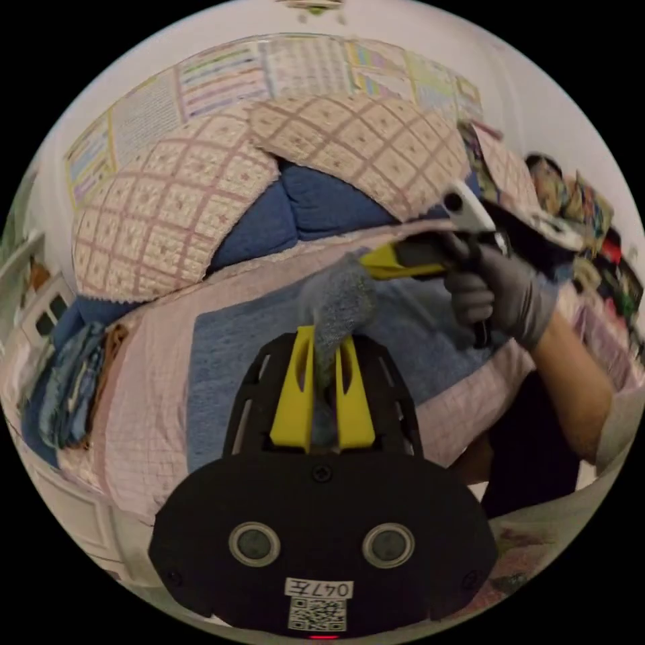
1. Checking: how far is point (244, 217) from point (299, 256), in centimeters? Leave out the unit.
29.3
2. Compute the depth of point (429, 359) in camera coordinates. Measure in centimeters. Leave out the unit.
32.8
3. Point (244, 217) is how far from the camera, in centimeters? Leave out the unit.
66.8
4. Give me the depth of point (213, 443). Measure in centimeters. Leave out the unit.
26.3
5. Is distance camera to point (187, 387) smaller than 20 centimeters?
No.
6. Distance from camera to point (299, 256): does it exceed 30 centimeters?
Yes.
